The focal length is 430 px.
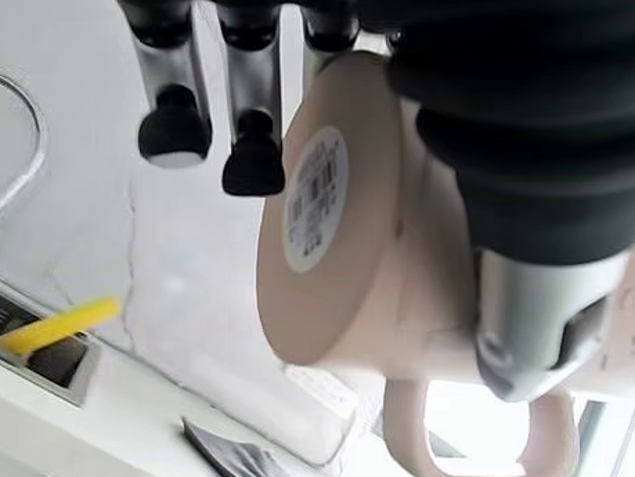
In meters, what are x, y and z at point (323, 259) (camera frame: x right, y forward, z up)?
(0.002, 0.115, -0.006)

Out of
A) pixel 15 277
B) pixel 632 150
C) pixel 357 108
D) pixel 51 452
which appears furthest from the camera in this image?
pixel 15 277

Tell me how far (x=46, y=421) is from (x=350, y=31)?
1.394ft

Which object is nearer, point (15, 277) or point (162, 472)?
point (162, 472)

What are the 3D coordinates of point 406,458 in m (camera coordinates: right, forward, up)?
(0.027, 0.132, -0.068)

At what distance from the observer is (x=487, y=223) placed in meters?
0.072

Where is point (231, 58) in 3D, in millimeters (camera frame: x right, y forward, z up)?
(-25, 128, 52)

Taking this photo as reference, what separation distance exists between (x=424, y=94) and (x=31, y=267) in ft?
3.210

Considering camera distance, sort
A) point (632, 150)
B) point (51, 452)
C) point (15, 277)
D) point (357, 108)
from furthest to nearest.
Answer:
1. point (15, 277)
2. point (51, 452)
3. point (357, 108)
4. point (632, 150)

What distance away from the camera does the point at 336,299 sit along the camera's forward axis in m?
0.107

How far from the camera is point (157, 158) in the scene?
0.130m

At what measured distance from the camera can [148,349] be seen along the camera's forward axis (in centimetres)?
92.4

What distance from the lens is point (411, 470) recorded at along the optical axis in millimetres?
134

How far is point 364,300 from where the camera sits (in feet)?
0.319

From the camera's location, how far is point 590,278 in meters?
0.071

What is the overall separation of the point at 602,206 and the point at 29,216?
1002mm

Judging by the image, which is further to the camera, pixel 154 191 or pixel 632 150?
pixel 154 191

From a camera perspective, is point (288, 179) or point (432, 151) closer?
point (432, 151)

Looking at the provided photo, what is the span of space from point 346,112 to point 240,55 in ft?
0.124

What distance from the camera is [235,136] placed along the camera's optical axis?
5.45 inches

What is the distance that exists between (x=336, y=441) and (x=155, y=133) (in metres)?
1.091

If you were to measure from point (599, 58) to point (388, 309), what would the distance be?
0.063 metres

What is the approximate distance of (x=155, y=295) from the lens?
940 mm
